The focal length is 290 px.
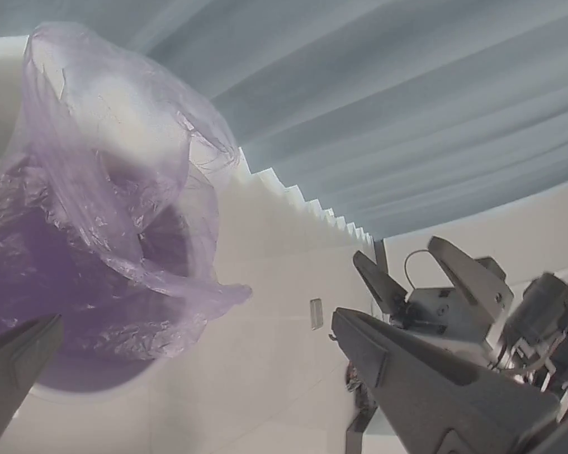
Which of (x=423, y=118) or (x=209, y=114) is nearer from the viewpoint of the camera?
(x=209, y=114)

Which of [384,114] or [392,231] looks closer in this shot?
[384,114]

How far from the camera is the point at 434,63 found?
0.456 metres

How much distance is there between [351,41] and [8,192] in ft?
1.796

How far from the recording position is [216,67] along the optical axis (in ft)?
1.305

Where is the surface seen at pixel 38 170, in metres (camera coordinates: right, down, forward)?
(-0.167, -0.035, 0.150)

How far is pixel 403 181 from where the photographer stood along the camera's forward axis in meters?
1.172

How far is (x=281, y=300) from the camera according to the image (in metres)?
0.946

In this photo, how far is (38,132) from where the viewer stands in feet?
0.457

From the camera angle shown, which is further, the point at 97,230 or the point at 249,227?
the point at 249,227

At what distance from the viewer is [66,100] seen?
0.504 feet

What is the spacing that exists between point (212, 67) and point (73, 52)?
11.19 inches

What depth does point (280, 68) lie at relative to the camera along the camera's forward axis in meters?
0.520

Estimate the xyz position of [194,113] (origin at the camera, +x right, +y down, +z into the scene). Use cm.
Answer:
(-7.9, -10.4, 24.4)

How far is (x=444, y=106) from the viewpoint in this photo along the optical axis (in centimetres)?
62.9

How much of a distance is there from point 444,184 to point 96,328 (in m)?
1.413

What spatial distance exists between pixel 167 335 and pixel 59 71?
0.239 metres

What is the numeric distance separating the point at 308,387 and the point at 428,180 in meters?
0.917

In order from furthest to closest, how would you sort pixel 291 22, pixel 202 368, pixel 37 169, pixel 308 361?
pixel 308 361 > pixel 202 368 > pixel 291 22 > pixel 37 169

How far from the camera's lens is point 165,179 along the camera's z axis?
0.254m

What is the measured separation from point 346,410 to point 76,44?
1722mm

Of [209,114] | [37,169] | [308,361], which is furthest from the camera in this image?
[308,361]

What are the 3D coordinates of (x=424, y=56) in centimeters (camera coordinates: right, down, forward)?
(26.2, -27.7, 44.9)
